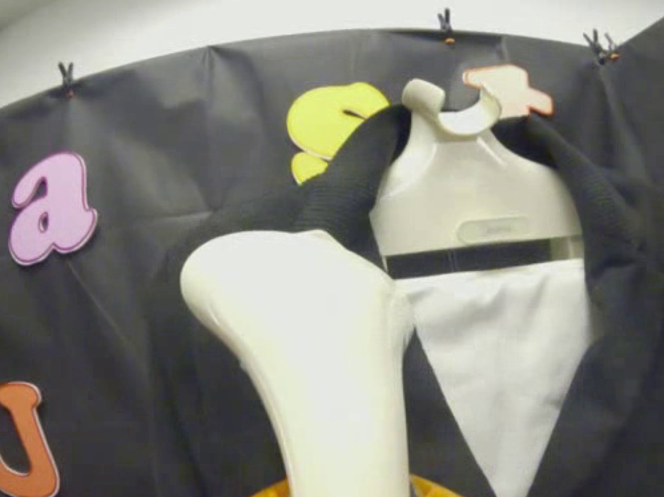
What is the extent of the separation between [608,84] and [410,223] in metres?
0.943

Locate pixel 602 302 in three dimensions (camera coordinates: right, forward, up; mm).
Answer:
(149, 202, -29)

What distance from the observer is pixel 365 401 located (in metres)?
0.112

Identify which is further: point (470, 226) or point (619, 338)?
point (470, 226)

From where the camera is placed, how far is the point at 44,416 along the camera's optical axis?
59.3 centimetres

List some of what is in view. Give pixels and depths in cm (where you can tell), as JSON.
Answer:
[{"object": "white hanger stand", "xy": [469, 185]}, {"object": "white board", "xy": [502, 359], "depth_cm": 20.6}, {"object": "cream garment steamer", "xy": [328, 386], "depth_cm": 11.3}, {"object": "black jacket", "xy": [640, 386], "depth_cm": 17.6}]

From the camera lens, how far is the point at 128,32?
0.794 meters

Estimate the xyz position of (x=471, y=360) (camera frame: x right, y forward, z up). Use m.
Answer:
(0.072, 0.206, -0.065)

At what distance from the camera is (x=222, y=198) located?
69.4 cm

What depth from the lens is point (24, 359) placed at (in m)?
0.613

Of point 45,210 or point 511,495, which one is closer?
point 511,495

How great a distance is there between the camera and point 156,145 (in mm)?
710

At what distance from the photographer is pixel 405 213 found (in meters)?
0.241

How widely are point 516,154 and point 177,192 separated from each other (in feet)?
1.878

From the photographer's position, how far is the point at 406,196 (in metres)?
0.244

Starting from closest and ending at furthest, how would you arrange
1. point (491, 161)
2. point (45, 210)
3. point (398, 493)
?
point (398, 493) → point (491, 161) → point (45, 210)

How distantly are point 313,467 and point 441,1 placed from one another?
1.089 metres

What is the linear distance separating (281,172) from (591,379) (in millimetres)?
613
